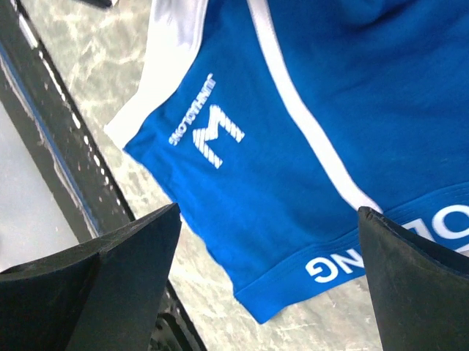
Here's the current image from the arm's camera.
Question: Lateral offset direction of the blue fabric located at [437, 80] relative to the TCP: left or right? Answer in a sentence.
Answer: To center on the blue fabric located at [437, 80], the arm must translate right.

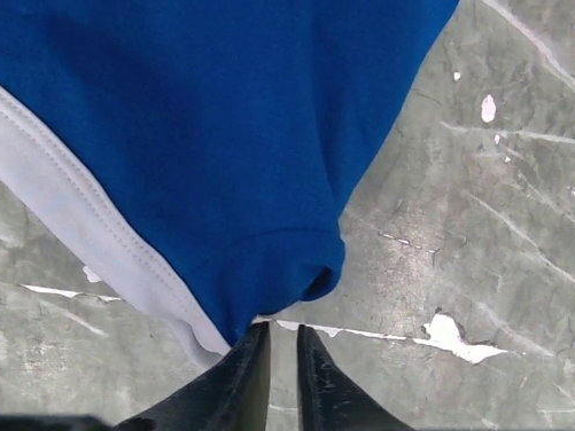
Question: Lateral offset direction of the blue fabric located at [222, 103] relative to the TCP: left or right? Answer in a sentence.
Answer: To center on the blue fabric located at [222, 103], the arm must translate left.

